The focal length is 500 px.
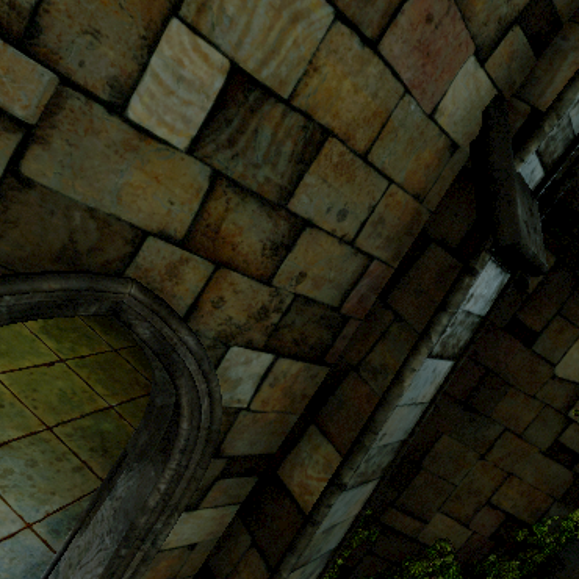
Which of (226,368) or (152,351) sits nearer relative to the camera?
(152,351)

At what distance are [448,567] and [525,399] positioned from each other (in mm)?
2124

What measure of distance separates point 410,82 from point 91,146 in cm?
161

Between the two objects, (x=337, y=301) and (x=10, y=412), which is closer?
(x=337, y=301)

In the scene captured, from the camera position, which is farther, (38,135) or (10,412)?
(10,412)

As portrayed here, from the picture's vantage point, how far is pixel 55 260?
246 centimetres

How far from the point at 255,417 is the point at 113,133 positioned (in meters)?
2.00

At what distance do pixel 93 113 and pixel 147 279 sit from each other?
2.53 feet

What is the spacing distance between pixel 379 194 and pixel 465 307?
99 centimetres

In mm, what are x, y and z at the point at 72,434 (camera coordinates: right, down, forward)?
(-2933, 2026, 7172)

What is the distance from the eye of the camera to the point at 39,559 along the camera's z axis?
5413 millimetres

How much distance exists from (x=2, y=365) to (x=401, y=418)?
6.33 m

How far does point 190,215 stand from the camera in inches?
101

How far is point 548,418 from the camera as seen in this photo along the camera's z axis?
17.2 feet

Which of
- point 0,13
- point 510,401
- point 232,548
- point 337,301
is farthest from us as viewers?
point 510,401

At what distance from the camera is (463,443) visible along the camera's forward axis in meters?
5.28

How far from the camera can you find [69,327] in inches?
365

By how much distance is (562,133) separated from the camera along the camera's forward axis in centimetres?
323

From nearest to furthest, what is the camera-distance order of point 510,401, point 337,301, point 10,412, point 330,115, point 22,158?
1. point 22,158
2. point 330,115
3. point 337,301
4. point 510,401
5. point 10,412

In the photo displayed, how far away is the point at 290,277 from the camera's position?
9.81 feet

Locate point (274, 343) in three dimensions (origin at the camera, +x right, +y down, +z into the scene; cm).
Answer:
(-8, 36, 321)

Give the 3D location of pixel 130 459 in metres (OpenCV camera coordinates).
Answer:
(-1.05, 1.16, 3.45)

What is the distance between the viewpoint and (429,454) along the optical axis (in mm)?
5303
